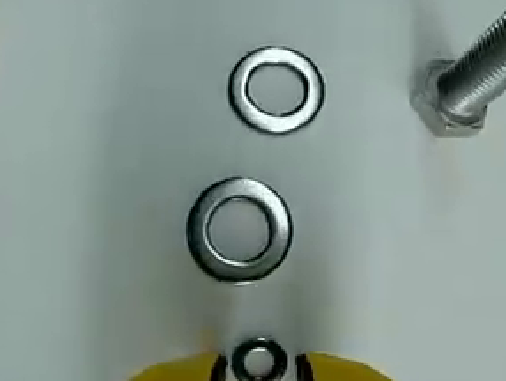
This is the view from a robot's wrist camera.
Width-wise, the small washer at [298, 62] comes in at 35 millimeters.
